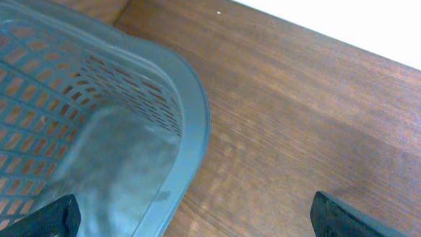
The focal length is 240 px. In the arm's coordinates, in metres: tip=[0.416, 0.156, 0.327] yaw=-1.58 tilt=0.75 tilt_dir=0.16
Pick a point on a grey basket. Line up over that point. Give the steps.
Grey basket: at (196, 129)
Going straight down, the gripper lands at: (226, 195)
Error right in the picture: about -0.008 m
Error up in the picture: about 0.045 m
Picture right, in the arm's axes = (cos(yaw), sin(yaw)) = (cos(-1.58), sin(-1.58)) = (-0.009, -1.000)
Picture up, in the arm's axes = (-sin(yaw), cos(yaw)) = (1.000, -0.009)
Move = error right * picture right + error up * picture up = -0.008 * (-0.009, -1.000) + 0.045 * (1.000, -0.009) = (0.045, 0.008) m
Goal = tip + move = (0.416, 0.156) + (0.045, 0.008) = (0.461, 0.164) m
Length of the move = sqrt(0.045^2 + 0.008^2) = 0.046 m
Lined up to begin with (within 0.02 m)? 0.046 >= 0.02, so no
